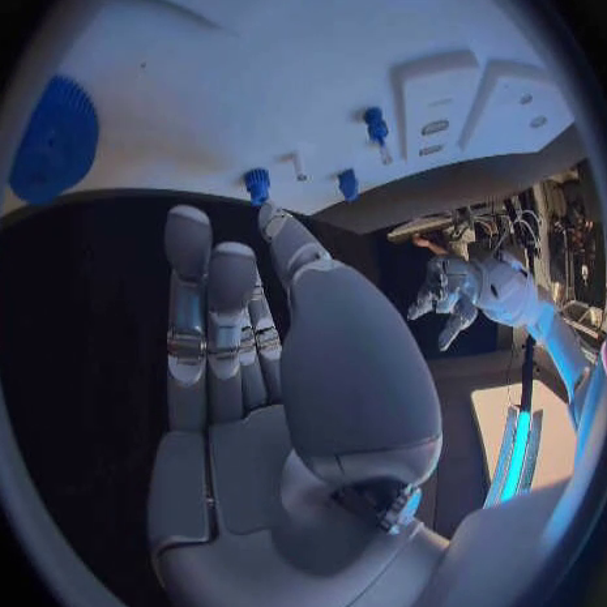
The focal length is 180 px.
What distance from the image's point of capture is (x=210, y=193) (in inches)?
5.44

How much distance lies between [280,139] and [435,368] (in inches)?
115.42

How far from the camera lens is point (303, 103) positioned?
7.6 centimetres

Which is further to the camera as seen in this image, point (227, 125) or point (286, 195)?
point (286, 195)

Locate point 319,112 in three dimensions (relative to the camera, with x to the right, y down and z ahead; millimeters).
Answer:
(11, -96, 85)

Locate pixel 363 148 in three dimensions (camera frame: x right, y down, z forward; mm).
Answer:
(55, -111, 129)

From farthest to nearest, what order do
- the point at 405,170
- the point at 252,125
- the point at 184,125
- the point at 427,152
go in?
1. the point at 405,170
2. the point at 427,152
3. the point at 252,125
4. the point at 184,125

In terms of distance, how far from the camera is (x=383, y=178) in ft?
0.64

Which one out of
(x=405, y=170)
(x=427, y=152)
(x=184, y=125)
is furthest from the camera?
(x=405, y=170)

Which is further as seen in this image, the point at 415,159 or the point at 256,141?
the point at 415,159

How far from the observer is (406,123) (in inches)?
3.46

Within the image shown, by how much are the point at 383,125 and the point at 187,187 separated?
0.510ft

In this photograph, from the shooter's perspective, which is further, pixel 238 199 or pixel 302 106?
pixel 238 199

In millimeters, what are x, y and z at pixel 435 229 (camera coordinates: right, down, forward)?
(1133, -504, 1205)

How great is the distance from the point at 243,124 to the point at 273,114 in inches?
0.73

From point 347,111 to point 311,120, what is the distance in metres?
0.03

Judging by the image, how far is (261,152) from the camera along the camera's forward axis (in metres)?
0.11

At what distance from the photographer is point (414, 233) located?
133.8 cm

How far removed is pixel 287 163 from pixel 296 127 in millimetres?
41

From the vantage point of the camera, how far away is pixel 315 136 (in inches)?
4.21

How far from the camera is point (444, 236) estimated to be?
122.7cm

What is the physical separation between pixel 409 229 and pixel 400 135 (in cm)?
150.5

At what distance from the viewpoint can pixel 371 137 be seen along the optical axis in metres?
0.10
